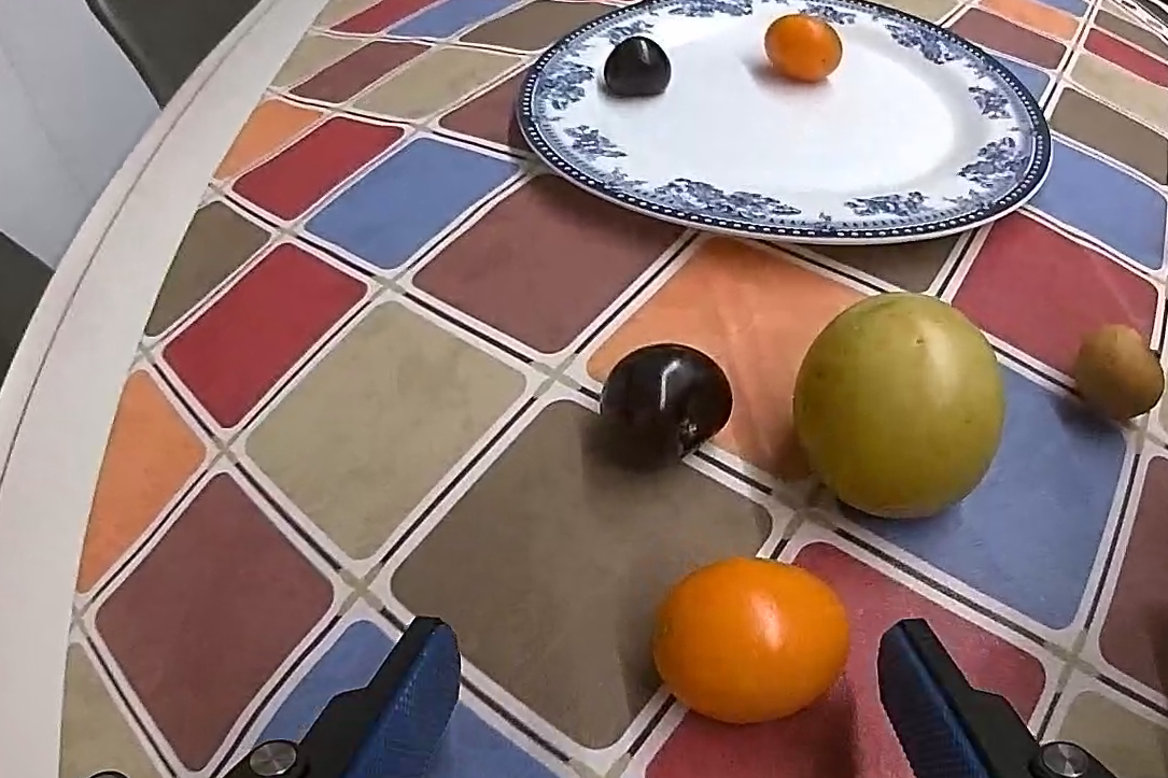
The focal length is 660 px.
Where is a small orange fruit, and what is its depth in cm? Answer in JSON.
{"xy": [748, 638], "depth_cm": 11.3}
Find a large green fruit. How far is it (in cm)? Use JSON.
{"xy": [897, 402], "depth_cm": 12.4}
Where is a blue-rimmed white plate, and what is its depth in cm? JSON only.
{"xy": [891, 213], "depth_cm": 19.1}
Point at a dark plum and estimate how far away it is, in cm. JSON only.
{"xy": [637, 67], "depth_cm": 23.8}
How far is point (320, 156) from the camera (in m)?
0.26
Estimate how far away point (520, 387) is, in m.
0.18
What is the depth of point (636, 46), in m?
0.24
